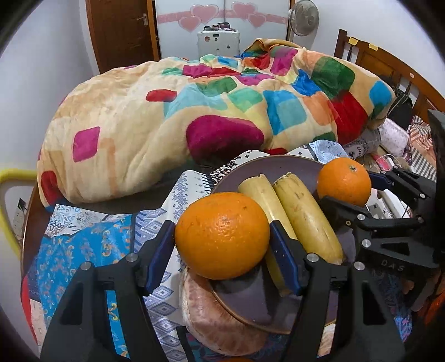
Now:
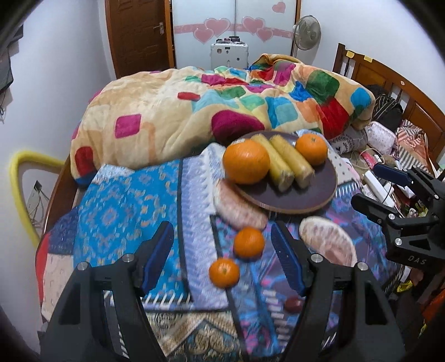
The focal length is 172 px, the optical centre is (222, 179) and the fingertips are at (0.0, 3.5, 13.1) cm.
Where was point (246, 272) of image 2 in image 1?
out of view
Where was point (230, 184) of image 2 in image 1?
[201, 280]
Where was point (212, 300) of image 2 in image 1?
out of view
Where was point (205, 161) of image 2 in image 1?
[168, 217]
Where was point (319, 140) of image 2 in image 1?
[360, 170]
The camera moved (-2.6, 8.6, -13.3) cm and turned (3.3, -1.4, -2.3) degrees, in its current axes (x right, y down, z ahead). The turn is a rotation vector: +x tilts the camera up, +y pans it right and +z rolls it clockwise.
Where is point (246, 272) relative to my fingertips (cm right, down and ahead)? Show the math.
Match in image 1: out of view, so can't triangulate
Depth by eye ≈ 17.9 cm
Right of the camera ≈ 2.7 cm
Down from the camera ≈ 10.9 cm
From the fingertips = (right, down, depth) - fingertips = (2.7, 10.9, 17.9) - (0.0, 3.5, 13.1) = (2.7, 7.4, 4.8) cm
Between the fingers? no
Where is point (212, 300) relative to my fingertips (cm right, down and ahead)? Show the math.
Match in image 1: out of view, so can't triangulate
Depth by eye ≈ 15.2 cm
Right of the camera ≈ -1.2 cm
Down from the camera ≈ 13.1 cm
From the fingertips = (right, down, depth) - fingertips = (-1.2, 13.1, 15.2) - (0.0, 3.5, 13.1) = (-1.2, 9.6, 2.1) cm
Between the fingers? no
